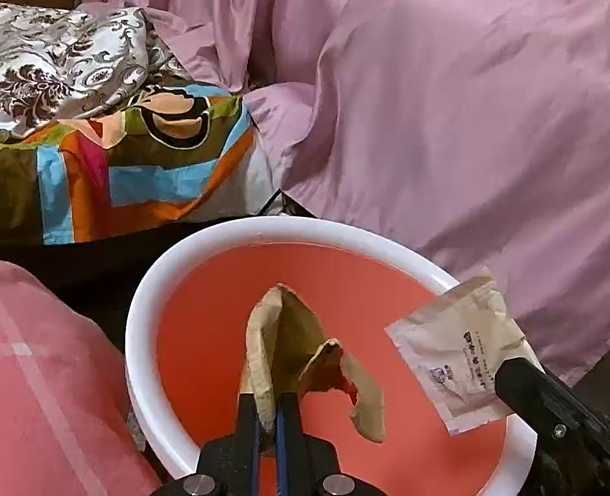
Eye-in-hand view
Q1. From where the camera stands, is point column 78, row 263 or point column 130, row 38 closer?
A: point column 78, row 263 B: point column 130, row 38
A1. A

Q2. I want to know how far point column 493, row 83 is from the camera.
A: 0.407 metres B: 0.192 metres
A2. A

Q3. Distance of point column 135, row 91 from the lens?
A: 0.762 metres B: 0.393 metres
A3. A

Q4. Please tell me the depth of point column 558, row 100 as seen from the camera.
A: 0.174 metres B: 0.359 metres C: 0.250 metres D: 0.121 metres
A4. B

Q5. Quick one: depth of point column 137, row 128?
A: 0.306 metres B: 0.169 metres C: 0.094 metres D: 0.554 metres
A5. D

